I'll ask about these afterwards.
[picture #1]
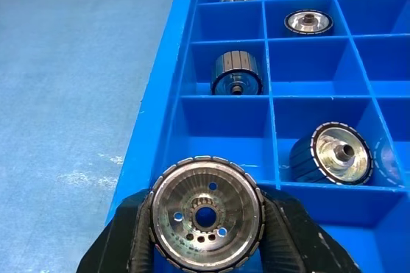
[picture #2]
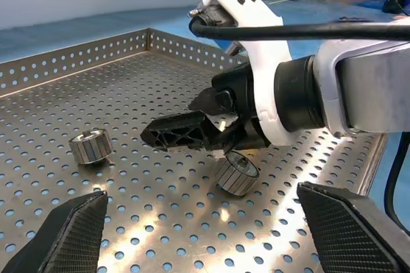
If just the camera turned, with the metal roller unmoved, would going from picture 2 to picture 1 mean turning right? No.
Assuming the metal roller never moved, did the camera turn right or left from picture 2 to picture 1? Left.
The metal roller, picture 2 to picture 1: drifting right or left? Right.
